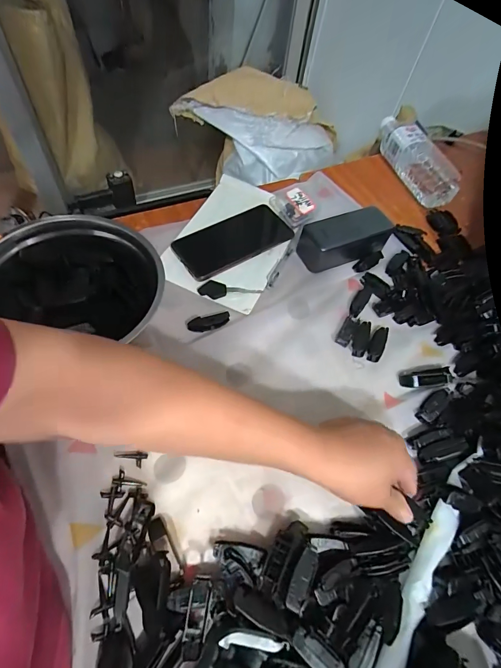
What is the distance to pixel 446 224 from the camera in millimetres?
560

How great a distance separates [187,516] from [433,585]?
0.736 ft

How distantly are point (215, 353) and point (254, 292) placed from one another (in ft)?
0.34

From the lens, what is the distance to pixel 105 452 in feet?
1.12

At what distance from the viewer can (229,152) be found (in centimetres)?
104.5

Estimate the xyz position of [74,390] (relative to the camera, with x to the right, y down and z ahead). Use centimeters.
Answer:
(-11.3, 3.6, 22.4)

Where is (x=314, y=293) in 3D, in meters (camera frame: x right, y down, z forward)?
(0.086, -0.054, 0.468)

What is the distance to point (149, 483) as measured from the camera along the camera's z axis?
1.115ft

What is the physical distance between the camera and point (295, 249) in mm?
505

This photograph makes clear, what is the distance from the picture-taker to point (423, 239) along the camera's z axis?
536mm

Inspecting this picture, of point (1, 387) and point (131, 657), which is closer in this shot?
point (1, 387)

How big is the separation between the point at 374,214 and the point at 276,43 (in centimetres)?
86.9

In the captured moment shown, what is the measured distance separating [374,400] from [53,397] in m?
0.33

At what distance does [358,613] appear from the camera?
0.28 metres

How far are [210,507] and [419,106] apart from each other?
1.06 meters

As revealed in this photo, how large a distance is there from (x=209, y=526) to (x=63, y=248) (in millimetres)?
355

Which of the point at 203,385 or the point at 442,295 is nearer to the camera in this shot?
the point at 203,385

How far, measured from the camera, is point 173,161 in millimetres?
1406

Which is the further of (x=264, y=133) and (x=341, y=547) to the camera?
(x=264, y=133)

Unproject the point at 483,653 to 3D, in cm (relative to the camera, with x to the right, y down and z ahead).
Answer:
(19.6, 26.9, 29.4)

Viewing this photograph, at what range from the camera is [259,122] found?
3.306 feet

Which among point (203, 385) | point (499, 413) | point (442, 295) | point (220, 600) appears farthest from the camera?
point (442, 295)

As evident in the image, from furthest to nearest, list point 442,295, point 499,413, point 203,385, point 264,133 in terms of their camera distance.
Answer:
point 264,133
point 442,295
point 499,413
point 203,385
